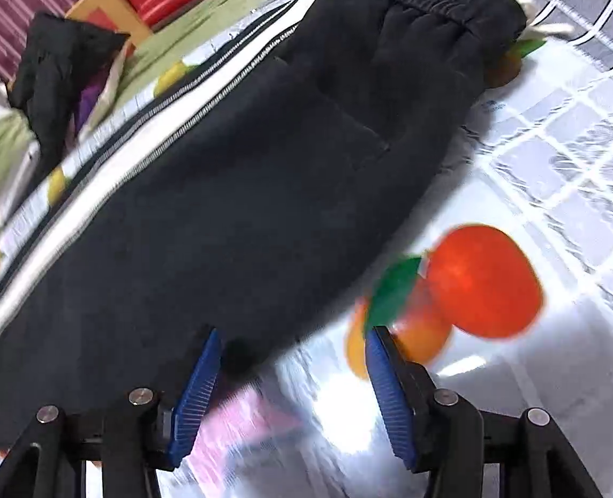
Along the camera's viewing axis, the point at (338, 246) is 5 inches out.
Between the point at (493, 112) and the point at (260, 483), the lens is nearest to the point at (260, 483).
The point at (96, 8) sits 21 inches from the camera.
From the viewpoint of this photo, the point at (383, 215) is 5 inches away.
